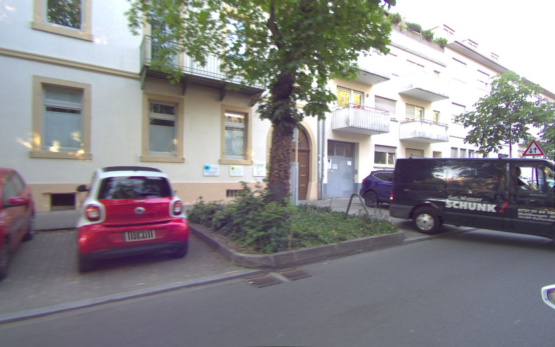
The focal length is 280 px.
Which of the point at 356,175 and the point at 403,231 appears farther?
the point at 356,175

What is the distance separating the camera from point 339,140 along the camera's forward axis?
15.4 metres

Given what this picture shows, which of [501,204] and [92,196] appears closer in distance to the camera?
[92,196]

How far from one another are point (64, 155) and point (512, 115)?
17.6 m

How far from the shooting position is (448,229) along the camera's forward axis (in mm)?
8096

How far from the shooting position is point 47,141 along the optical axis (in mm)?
8577

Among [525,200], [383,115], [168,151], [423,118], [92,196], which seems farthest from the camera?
[423,118]

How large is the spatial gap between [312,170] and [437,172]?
699 centimetres

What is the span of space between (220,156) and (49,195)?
5.58 metres

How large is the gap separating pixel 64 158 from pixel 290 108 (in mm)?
7413

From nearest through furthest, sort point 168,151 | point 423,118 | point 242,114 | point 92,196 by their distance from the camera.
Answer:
point 92,196 < point 168,151 < point 242,114 < point 423,118

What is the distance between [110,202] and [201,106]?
7210 mm

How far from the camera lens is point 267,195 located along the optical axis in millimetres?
5904

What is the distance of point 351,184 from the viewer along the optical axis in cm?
1588

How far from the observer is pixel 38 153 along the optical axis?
824 cm

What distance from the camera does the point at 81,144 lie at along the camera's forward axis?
29.0 feet

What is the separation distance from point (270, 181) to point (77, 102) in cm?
722

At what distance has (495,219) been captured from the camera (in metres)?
6.70

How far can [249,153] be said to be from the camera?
12.0 m

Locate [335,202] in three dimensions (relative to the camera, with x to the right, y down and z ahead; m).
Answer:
(2.40, 1.11, 12.35)

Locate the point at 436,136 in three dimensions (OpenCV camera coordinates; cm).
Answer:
(995, -239, 1805)

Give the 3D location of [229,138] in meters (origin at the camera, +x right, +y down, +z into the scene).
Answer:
(-2.56, -1.83, 14.57)

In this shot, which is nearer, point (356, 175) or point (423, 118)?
point (356, 175)
